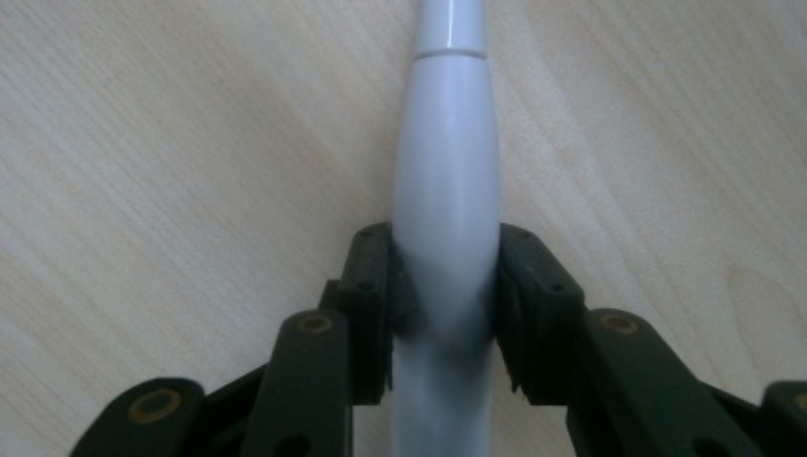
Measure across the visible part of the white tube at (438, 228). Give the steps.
Physical size ≈ 2.2 cm
Edge pixels: (393, 228), (497, 228)
Size in the image = 497 - 393 = 104 px
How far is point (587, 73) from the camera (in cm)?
10.7
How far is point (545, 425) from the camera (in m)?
0.126
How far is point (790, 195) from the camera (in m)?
0.114
